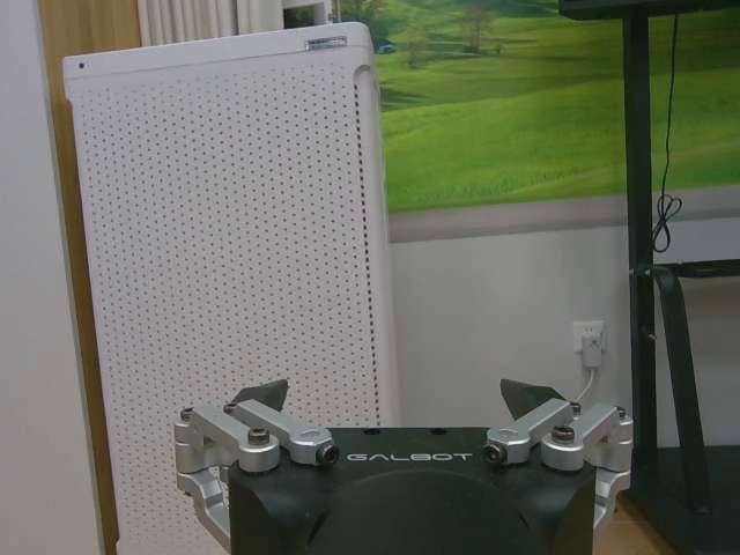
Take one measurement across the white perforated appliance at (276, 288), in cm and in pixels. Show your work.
Actual span ~ 55.9 cm
Opposite edges: (95, 310), (388, 276)
Span in pixels = sqrt((388 - 95)**2 + (310 - 276)**2) = 295 px
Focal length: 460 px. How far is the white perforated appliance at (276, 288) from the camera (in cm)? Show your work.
Depth = focal length * actual span / span in pixels = 460 * 55.9 / 295 = 87.2 cm
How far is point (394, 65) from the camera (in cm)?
126.4
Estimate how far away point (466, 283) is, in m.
1.297
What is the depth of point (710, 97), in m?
1.182
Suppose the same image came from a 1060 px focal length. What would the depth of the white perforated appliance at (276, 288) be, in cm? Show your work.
Depth = focal length * actual span / span in pixels = 1060 * 55.9 / 295 = 200.9 cm
